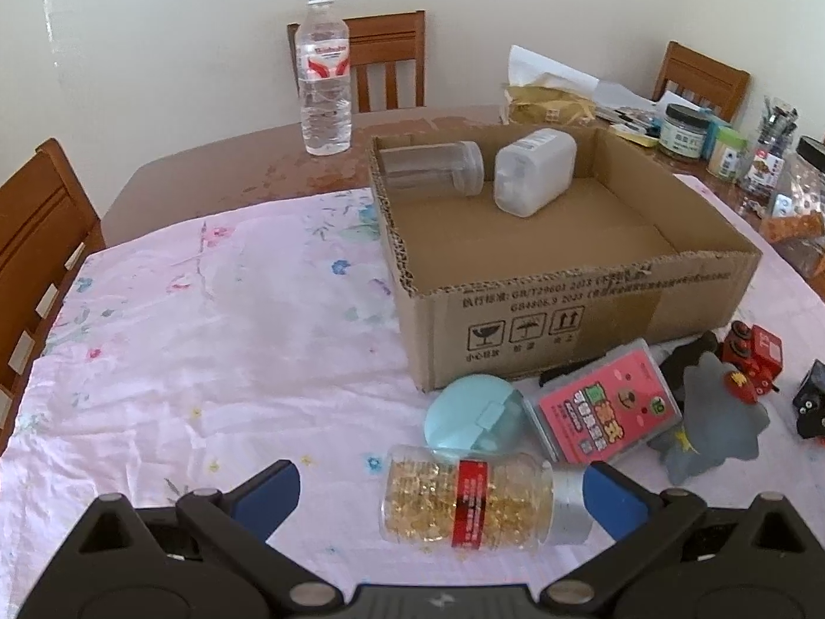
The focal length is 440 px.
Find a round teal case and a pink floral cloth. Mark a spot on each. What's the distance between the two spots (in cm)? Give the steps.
Round teal case: at (474, 415), depth ≈ 22.2 cm
Pink floral cloth: at (210, 342), depth ≈ 27.7 cm
Gap in the image plane ≈ 18.3 cm
Depth gap = 27.7 − 22.2 = 5.5 cm
Total distance = √(gap in the image plane² + depth gap²) = √(18.3² + 5.5²) = 19.1 cm
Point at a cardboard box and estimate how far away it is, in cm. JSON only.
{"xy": [564, 324], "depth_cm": 23.9}
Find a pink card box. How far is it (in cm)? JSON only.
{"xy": [606, 409], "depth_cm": 22.5}
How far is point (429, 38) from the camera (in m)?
1.04
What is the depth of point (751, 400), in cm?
17.2
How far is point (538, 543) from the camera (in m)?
0.18
